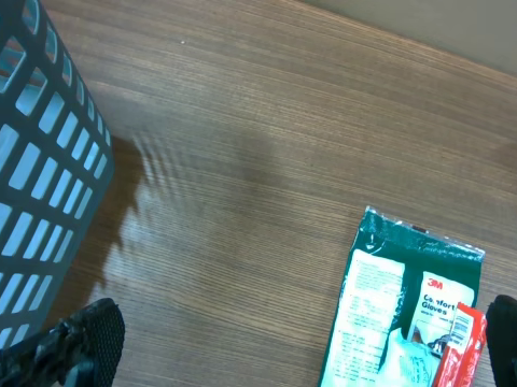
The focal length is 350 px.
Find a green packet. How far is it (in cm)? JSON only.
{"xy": [414, 270], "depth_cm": 34.4}
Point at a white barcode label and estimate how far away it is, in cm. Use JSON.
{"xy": [461, 329], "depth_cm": 33.4}
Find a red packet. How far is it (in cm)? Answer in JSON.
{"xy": [461, 353], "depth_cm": 32.8}
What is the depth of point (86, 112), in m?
0.26
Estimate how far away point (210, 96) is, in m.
0.38
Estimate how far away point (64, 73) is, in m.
0.22
